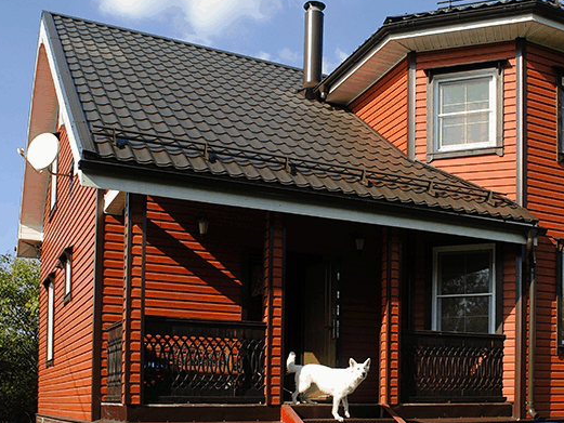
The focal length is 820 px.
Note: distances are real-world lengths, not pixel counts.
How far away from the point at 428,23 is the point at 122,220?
5.34 metres

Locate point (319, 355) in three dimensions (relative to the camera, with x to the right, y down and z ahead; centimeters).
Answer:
(55, 207, 1178)

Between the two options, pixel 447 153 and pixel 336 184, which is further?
pixel 447 153

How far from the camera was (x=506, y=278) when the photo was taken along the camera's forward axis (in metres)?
11.5

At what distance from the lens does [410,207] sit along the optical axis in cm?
1023

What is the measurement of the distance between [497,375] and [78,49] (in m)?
8.14

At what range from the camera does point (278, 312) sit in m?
9.64

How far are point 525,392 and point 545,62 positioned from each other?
4926mm

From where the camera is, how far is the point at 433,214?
410 inches

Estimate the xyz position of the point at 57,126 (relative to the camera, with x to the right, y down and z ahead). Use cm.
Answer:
(-440, -168, 1635)

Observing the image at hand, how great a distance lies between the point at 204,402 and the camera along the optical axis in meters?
9.23

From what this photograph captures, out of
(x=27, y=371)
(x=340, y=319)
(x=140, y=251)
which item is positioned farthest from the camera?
(x=27, y=371)

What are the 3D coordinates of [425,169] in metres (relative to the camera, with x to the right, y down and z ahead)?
(2.16, -0.63, 12.23)

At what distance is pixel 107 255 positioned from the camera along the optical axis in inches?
412

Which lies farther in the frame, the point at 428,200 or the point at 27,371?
the point at 27,371

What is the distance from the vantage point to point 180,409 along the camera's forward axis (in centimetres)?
896

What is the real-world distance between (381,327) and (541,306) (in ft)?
9.08

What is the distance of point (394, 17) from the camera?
12504 millimetres

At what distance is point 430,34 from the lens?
40.2 feet

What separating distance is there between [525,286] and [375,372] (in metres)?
2.74

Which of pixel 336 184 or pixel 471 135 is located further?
pixel 471 135

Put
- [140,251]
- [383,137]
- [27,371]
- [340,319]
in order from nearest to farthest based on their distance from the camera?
[140,251]
[340,319]
[383,137]
[27,371]

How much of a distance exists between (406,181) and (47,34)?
651 cm
